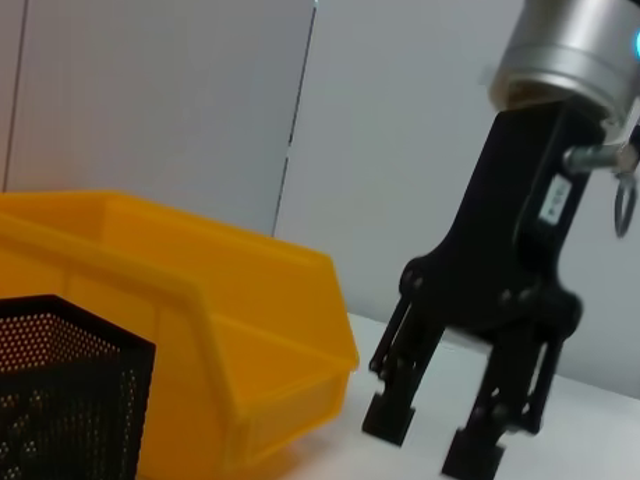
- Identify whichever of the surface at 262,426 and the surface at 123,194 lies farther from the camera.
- The surface at 123,194.
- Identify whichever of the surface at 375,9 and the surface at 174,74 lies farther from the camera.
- The surface at 375,9.
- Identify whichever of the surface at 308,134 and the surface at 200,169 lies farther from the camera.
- The surface at 308,134.
